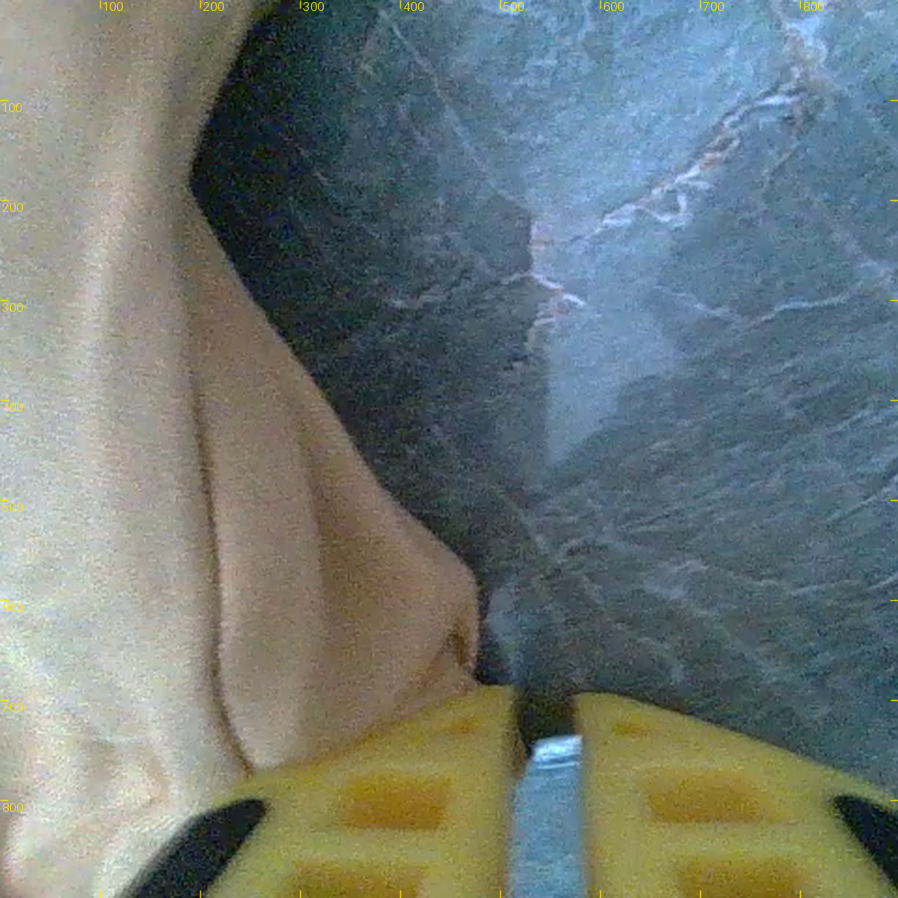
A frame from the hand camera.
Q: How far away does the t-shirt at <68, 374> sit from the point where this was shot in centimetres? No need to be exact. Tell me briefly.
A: Roughly 6 cm from the viewpoint.
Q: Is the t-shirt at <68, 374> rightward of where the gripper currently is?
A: no
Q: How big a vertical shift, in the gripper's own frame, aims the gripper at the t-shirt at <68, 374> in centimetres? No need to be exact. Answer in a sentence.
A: Moving 5 cm up aligns it.
